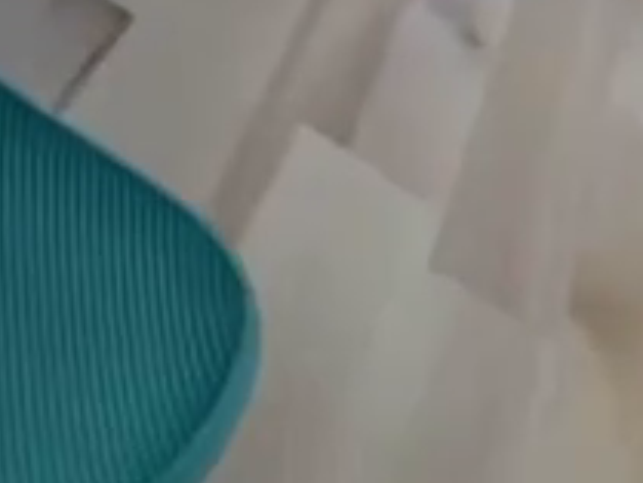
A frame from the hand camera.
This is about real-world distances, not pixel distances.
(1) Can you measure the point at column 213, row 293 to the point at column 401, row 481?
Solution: 64 mm
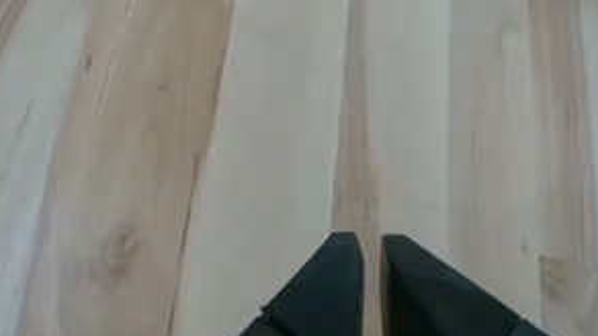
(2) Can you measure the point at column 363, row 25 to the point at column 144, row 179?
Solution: 103 mm
